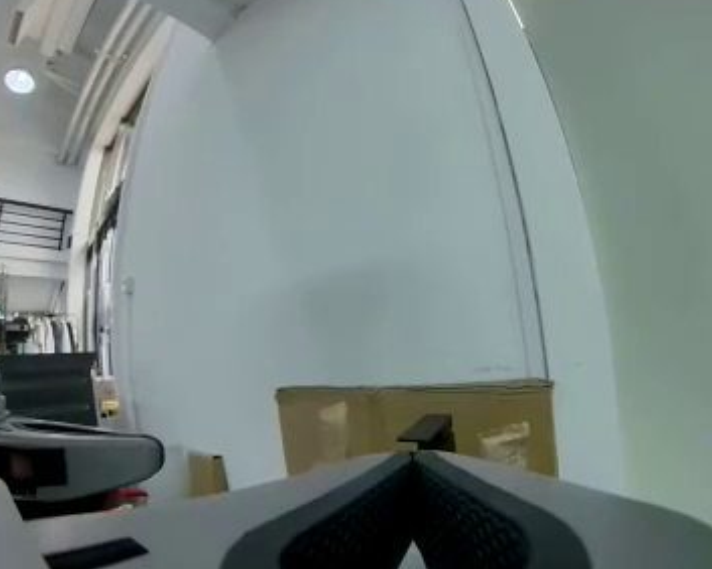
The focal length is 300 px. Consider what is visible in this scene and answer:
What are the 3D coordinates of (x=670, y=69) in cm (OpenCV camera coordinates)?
(56.8, -43.4, 31.8)

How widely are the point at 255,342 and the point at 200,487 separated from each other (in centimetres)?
59.9

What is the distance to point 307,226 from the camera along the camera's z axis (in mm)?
739

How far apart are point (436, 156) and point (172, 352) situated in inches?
45.68

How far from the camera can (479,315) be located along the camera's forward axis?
1.558ft

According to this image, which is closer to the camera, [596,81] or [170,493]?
[596,81]

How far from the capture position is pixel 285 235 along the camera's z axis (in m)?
0.782

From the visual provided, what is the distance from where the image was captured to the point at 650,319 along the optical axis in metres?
0.336

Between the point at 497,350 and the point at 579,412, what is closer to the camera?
the point at 579,412

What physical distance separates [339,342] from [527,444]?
1.350ft

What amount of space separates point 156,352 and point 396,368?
46.22 inches

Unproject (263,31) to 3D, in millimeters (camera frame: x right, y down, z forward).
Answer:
(-430, -1040, 1080)

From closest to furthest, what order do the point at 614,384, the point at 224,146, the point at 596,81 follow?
the point at 614,384
the point at 596,81
the point at 224,146

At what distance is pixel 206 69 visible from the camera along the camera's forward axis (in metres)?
1.350

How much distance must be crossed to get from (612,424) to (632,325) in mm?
165

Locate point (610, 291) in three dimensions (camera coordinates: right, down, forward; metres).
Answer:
(0.402, 0.008, 0.379)

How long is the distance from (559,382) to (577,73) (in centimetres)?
58.8

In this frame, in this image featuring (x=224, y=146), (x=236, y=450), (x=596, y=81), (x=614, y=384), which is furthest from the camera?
(x=224, y=146)

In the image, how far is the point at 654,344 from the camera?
0.328 m

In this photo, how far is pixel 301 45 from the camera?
891 mm

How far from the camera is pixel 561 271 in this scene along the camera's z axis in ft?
1.251

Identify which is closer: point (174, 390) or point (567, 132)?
point (567, 132)

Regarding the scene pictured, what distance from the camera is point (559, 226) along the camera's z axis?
0.389 m
